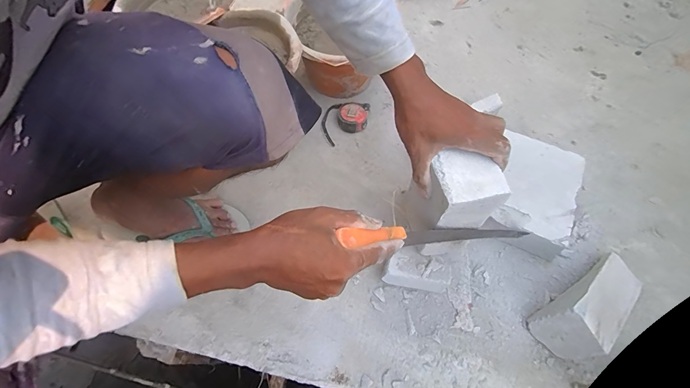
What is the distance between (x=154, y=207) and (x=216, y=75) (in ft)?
1.31

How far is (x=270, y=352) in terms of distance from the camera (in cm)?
53.9

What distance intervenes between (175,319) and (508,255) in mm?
606

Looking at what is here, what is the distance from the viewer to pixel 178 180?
37.5 centimetres

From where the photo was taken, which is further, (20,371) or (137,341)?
(137,341)

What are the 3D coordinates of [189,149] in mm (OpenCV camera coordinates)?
(-147, -42, 310)

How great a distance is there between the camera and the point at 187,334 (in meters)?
0.55

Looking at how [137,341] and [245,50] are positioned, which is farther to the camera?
[137,341]

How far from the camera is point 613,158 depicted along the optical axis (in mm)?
715

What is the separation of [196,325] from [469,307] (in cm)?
47.0

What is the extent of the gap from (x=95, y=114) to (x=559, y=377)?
71.7 cm

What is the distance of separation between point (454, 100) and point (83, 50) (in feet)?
1.24

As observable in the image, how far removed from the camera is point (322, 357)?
1.756 ft

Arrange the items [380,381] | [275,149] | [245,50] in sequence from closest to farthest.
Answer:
[245,50], [275,149], [380,381]

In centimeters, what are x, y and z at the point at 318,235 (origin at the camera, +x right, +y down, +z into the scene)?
(-2.4, 3.7, 29.6)

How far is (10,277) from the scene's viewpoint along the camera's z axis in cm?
23.0

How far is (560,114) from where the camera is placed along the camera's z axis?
2.502 feet

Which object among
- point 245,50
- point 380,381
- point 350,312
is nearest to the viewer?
point 245,50

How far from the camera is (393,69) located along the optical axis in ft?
1.16

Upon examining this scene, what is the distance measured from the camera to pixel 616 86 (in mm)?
816

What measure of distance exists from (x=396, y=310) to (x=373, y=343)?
0.07 m

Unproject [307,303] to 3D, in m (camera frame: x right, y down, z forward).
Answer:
(-0.067, 0.194, 0.579)

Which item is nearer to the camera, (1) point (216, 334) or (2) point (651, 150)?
(1) point (216, 334)
